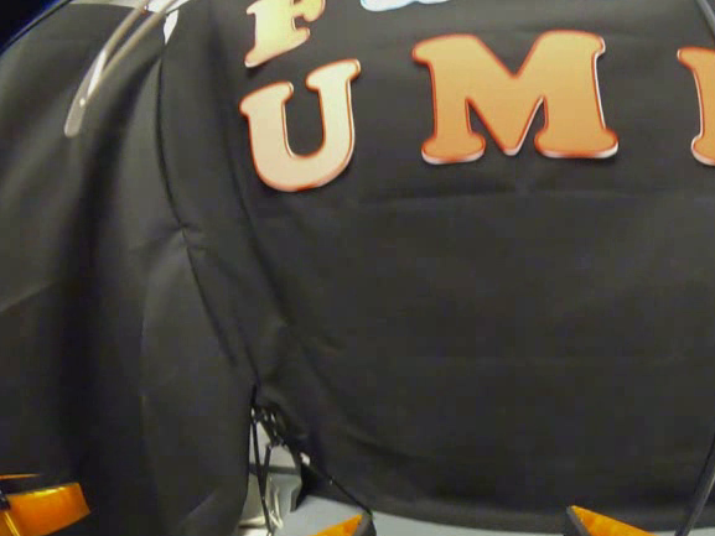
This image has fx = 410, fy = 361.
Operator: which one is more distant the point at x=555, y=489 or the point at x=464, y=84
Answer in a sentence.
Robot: The point at x=555, y=489 is the more distant one.
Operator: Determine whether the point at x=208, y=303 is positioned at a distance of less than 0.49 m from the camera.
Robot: no
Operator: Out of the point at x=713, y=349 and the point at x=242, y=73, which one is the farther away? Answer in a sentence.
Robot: The point at x=242, y=73 is further away.
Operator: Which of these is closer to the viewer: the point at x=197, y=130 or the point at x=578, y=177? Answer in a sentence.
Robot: I'd say the point at x=578, y=177.
